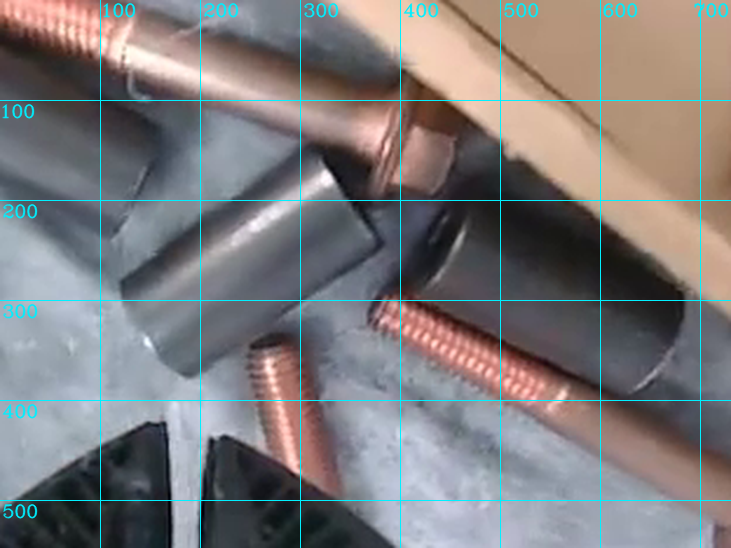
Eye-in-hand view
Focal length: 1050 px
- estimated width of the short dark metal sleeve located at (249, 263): 1.7 cm
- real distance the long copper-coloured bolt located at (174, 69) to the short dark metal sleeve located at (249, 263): 2.8 cm
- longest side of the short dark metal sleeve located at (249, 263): 3.4 cm
